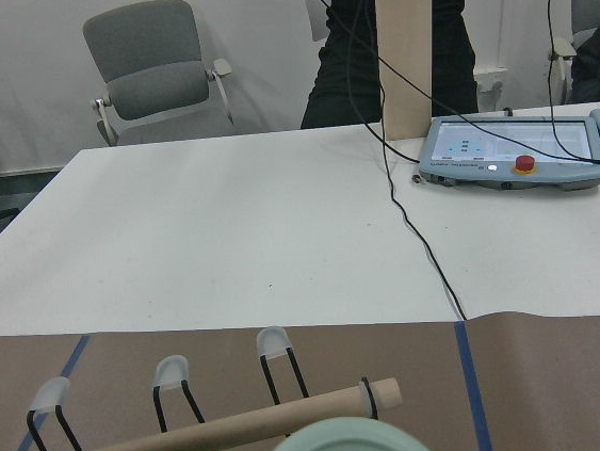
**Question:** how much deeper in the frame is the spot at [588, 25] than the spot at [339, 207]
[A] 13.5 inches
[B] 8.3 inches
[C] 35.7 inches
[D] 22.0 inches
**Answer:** [C]

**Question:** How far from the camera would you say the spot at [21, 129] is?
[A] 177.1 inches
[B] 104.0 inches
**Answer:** [B]

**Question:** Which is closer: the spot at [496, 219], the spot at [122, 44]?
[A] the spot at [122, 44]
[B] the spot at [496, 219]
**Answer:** [B]

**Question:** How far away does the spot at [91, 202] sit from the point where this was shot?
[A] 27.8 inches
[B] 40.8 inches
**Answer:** [B]

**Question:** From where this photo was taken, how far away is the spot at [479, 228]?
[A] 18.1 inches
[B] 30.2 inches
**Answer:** [B]

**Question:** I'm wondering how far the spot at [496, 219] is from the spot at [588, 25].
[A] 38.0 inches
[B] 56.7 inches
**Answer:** [B]

